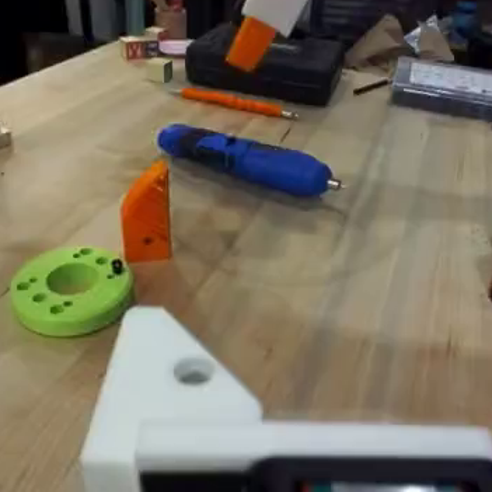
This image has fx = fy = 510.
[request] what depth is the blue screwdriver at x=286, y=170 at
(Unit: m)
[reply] Approximately 0.537 meters
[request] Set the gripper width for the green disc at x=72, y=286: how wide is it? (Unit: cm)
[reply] Approximately 8.9 centimeters
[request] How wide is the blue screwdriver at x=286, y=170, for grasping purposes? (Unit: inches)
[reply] Approximately 1.7 inches
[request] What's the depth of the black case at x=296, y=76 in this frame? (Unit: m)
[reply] Approximately 0.765 meters
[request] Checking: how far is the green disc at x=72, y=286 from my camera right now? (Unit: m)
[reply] Approximately 0.405 meters
